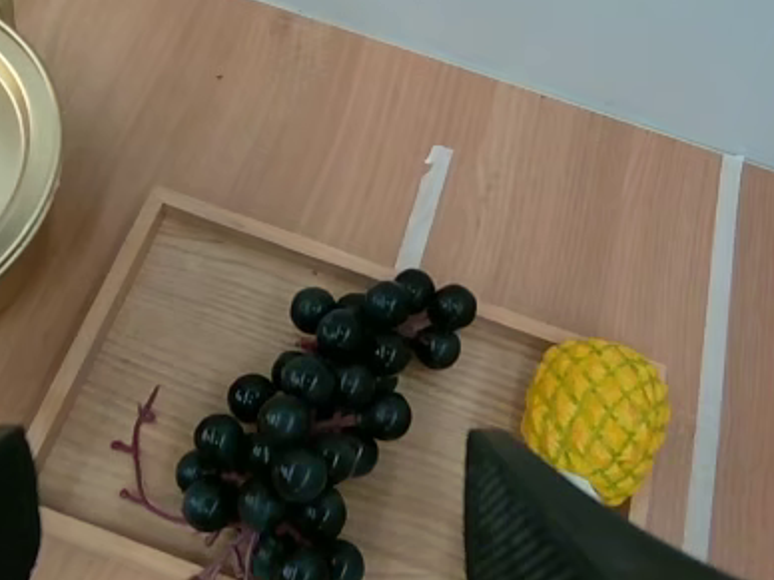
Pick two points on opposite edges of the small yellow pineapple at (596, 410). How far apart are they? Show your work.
True size: about 5.5 cm
Edge pixels: (539, 369), (654, 451)
Size in the image = sqrt((654 - 539)^2 + (451 - 369)^2) = 141 px
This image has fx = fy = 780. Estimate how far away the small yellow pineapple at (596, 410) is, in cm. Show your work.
Depth = focal length * true size / size in the image = 780 * 5.5 / 141 = 30.4 cm
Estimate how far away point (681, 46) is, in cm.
39.3
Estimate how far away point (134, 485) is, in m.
0.330
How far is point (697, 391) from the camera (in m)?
0.385
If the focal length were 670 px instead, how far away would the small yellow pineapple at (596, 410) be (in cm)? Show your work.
Depth = focal length * true size / size in the image = 670 * 5.5 / 141 = 26.1 cm
